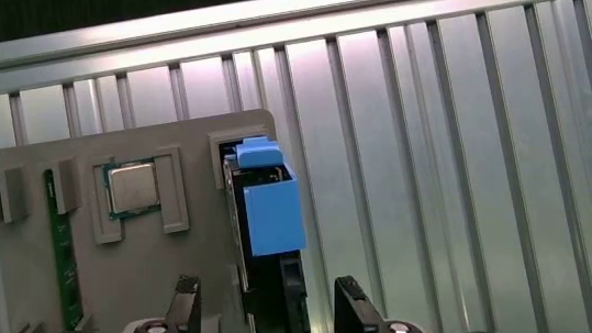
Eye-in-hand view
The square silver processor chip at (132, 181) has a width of 3.2 cm.
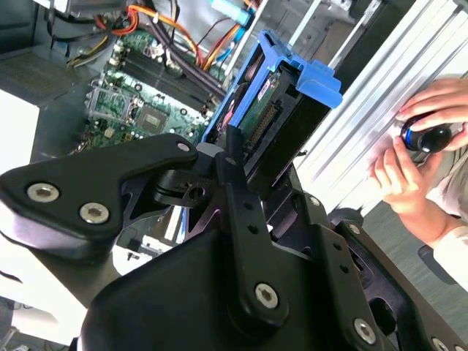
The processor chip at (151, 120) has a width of 4.1 cm.
